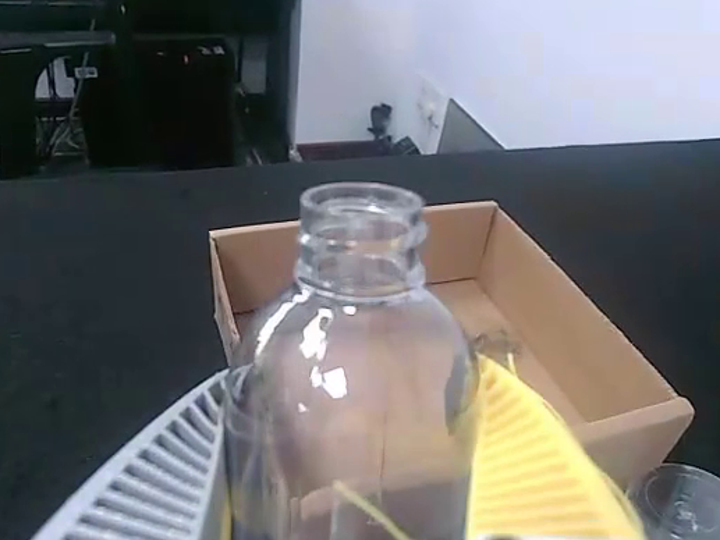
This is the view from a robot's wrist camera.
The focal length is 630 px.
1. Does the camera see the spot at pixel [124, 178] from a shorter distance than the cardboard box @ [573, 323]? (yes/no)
no
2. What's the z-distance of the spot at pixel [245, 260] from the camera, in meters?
0.312 meters
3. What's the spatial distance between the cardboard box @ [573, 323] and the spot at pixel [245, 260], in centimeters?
16.0 centimeters
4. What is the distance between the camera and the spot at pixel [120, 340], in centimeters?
30.7 centimeters
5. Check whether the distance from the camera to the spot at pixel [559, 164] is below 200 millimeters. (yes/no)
no
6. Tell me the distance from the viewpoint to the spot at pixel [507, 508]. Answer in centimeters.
9.0 centimeters
